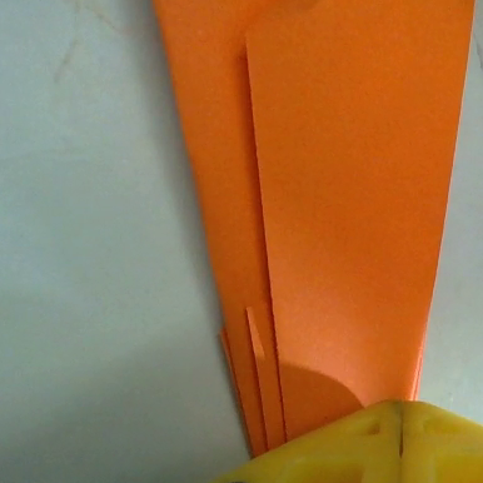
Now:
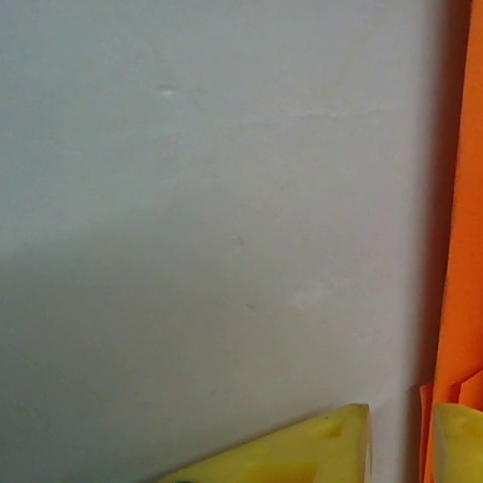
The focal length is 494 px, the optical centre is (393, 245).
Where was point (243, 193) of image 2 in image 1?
out of view
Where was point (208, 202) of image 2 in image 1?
out of view
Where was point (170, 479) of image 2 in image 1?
on the gripper
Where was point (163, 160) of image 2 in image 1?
out of view
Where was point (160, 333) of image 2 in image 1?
out of view
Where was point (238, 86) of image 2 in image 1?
out of view
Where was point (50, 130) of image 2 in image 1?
out of view
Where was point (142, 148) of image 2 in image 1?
out of view
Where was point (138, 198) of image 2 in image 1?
out of view
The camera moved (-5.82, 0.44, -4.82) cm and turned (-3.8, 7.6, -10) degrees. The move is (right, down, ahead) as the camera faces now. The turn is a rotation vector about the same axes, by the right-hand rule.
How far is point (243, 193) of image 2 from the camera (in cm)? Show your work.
Match in image 1: out of view, so can't triangulate
Depth: about 7.8 cm
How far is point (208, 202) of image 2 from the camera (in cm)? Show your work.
Match in image 1: out of view, so can't triangulate
Depth: about 7.4 cm
